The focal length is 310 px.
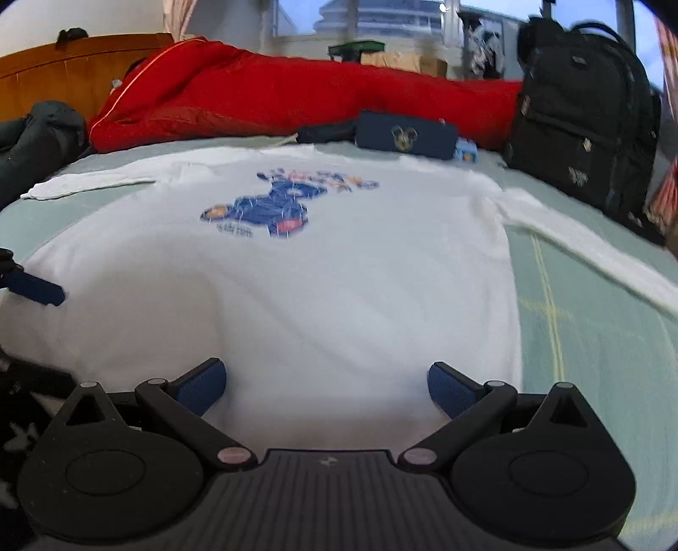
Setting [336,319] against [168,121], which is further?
[168,121]

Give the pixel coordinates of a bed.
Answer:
(601, 339)

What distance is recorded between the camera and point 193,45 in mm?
775

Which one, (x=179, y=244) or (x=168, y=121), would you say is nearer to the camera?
(x=179, y=244)

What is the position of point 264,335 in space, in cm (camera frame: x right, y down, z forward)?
(-3.2, 2.2, 15.8)

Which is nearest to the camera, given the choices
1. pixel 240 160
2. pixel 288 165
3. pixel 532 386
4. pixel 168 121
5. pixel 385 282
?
pixel 532 386

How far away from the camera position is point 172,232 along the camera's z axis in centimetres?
24.5

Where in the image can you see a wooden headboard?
(63, 71)

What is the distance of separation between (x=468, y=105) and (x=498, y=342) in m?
0.707

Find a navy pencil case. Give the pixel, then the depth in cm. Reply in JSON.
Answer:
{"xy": [404, 135], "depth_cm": 54.0}

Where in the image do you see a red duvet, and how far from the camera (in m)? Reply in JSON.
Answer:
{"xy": [296, 98], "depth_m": 0.681}

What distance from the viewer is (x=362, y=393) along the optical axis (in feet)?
0.437

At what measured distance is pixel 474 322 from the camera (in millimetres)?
164

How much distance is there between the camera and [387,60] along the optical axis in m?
1.472

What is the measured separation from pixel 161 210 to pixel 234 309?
0.628 feet

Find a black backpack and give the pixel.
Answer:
(581, 123)

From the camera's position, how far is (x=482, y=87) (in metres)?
0.647

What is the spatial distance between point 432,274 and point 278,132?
2.129 feet

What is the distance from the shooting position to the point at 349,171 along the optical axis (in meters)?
0.377

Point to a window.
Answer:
[381,21]

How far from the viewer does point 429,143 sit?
0.530 m

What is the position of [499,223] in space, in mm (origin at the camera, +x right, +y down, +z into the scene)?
(150, -60, 243)

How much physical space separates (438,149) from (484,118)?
23.9 centimetres
